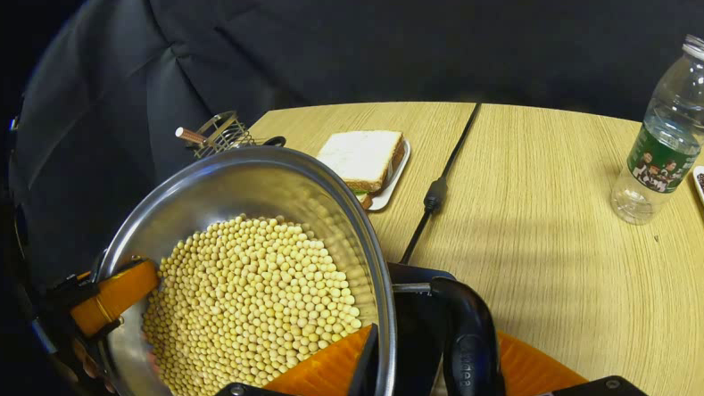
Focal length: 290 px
Operator: Estimate depth: point x=453, y=146. Answer in a sentence.
Robot: It's roughly 0.355 m from the lens.
Operator: how far is point x=453, y=146 from the desk at x=561, y=277 in real life
Tell me briefly.
Robot: Just about 0.232 m.
Operator: How far is point x=355, y=343 to point x=529, y=380? Tell me briefly.
Robot: About 0.074 m apart.
